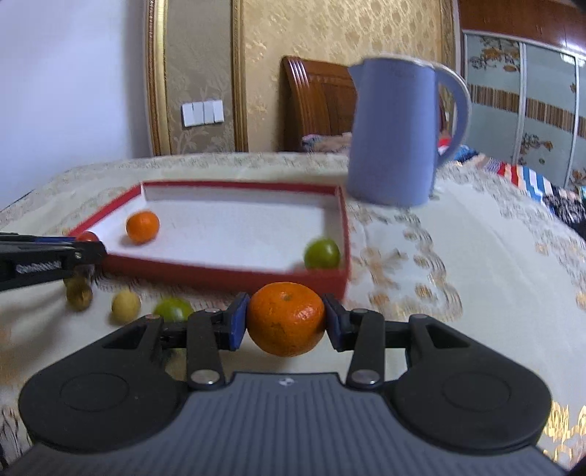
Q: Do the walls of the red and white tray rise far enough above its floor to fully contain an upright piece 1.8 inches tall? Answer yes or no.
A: No.
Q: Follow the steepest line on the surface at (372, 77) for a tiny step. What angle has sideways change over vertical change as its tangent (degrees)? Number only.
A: 0
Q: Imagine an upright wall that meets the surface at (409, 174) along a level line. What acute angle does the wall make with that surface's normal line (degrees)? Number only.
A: 83
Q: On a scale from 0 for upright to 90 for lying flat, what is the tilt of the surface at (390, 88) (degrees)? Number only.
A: 3
